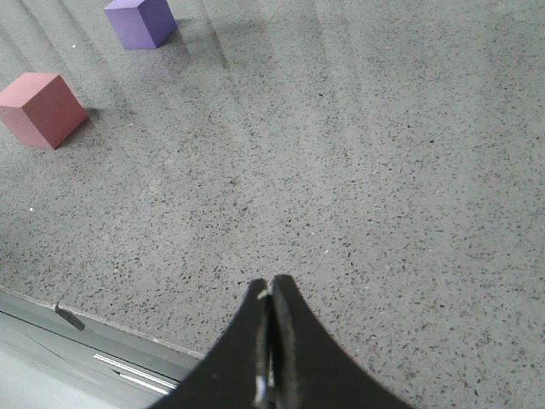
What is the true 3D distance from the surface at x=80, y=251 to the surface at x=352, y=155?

Best guess: 24.3 centimeters.

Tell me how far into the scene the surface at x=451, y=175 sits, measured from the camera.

Roughly 31.4 centimeters.

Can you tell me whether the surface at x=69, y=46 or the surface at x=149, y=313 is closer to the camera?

The surface at x=149, y=313 is the nearer one.

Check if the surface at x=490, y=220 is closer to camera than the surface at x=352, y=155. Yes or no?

yes

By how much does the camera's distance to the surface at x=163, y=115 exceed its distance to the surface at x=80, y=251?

11.2 centimeters behind.

